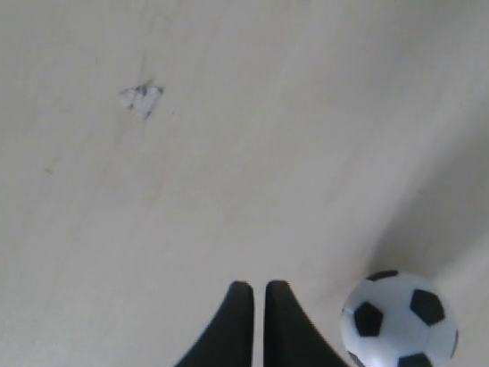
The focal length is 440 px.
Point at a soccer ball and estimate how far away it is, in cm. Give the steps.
Position in the image: (400, 332)
Edges: (355, 362), (440, 297)
Apparent size = sqrt((440 - 355)**2 + (362 - 297)**2) = 107 px
True size ~ 3.2 cm
Depth = focal length * true size / apparent size = 440 * 3.2 / 107 = 13.2 cm
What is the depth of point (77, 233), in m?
0.145
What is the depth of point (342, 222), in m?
0.148
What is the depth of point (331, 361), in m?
0.079
